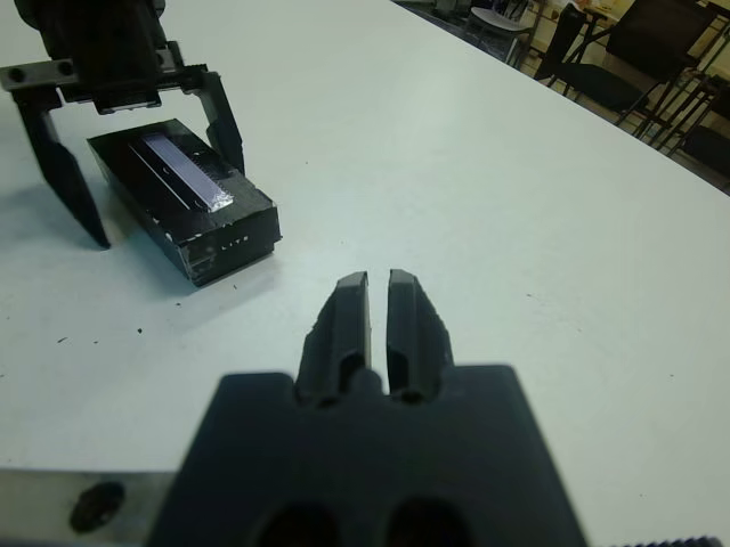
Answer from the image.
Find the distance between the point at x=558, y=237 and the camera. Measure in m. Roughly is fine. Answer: I'd estimate 0.28 metres.
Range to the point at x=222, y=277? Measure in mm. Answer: Its depth is about 193 millimetres.
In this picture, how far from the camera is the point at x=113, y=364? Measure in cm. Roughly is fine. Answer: 15 centimetres or so.
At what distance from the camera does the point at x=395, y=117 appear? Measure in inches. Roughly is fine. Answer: About 14 inches from the camera.
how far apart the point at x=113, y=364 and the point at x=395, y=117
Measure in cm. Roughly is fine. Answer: Around 32 centimetres.
